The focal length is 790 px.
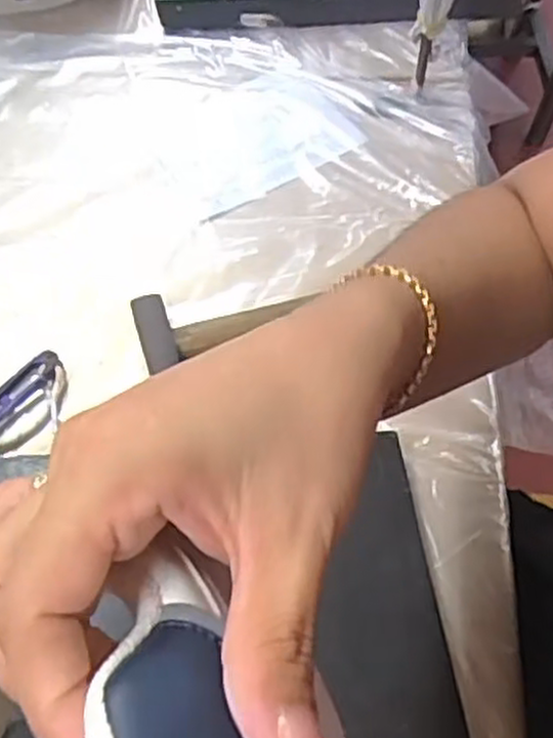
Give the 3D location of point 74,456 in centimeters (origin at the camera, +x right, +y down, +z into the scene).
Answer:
(-4.4, 1.9, 17.1)

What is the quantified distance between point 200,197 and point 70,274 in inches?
4.17

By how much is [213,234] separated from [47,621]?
397 millimetres

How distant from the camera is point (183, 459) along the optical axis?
0.173 m

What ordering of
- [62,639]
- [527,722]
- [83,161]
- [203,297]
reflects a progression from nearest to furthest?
[62,639]
[527,722]
[203,297]
[83,161]

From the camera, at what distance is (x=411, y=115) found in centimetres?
58.4

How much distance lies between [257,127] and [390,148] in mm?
98

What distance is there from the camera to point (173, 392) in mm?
180

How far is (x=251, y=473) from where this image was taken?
7.11 inches

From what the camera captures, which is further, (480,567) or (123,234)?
(123,234)

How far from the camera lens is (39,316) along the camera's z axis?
0.494 m

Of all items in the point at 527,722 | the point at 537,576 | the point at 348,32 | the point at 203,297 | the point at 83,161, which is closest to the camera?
the point at 527,722

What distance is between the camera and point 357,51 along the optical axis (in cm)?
63.2

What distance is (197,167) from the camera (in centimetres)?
55.9

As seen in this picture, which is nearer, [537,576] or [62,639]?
[62,639]

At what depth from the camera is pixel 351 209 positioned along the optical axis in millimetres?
537

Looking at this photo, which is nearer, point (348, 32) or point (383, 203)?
point (383, 203)

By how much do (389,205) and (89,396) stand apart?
9.38 inches

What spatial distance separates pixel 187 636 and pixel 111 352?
32.4 centimetres

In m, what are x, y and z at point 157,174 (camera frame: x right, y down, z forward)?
(-0.085, -0.137, 0.554)

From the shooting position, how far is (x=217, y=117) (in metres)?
0.583

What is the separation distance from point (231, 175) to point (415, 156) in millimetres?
132

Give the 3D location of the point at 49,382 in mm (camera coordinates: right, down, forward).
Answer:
(-134, 8, 462)
